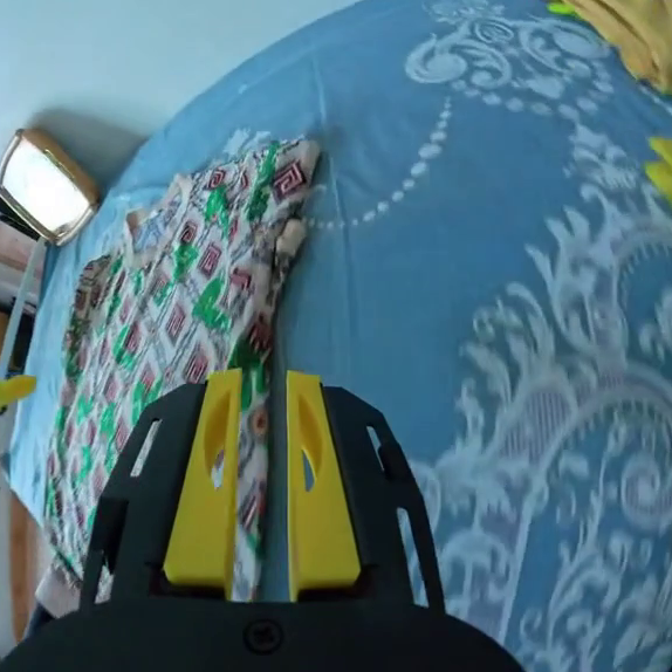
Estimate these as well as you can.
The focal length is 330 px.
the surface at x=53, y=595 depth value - 0.32 m
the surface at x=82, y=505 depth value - 0.39 m
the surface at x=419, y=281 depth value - 0.25 m
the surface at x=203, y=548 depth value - 0.05 m
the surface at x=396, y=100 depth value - 0.33 m
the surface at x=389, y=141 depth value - 0.31 m
